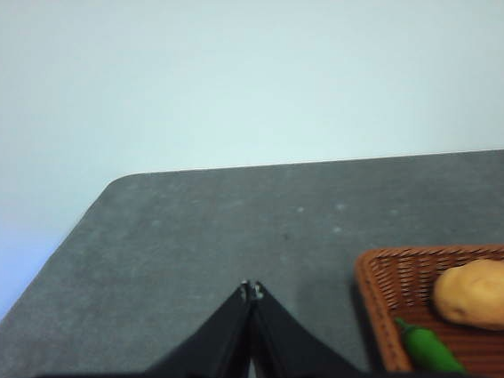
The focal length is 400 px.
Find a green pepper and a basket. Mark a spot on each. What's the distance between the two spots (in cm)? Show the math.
Green pepper: at (431, 349), depth ≈ 33.9 cm
Basket: at (378, 294), depth ≈ 37.4 cm
Gap in the image plane ≈ 5.1 cm
Depth gap = 37.4 − 33.9 = 3.5 cm
Distance = √(gap in the image plane² + depth gap²) = √(5.1² + 3.5²) = 6.2 cm
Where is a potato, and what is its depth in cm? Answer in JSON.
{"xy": [484, 294], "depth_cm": 36.4}
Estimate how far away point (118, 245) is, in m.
0.594
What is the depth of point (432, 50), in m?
0.719
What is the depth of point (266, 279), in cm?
50.2
